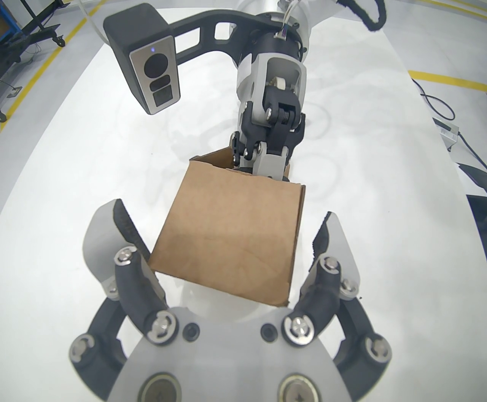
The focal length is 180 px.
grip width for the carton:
0.081 meters
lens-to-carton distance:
0.109 meters
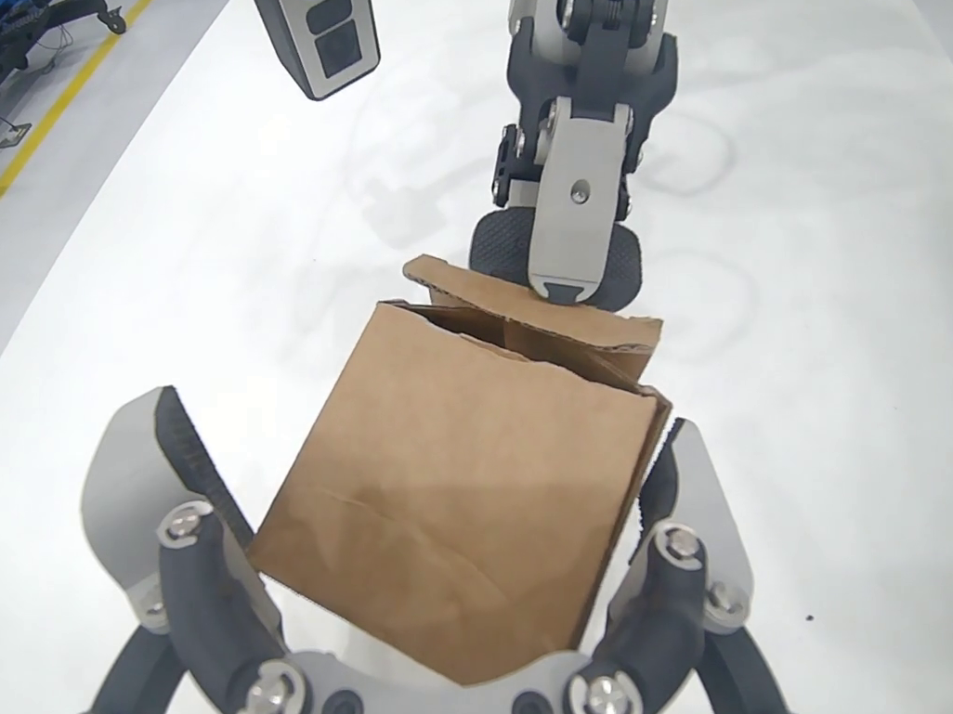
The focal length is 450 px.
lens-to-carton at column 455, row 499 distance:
0.108 meters
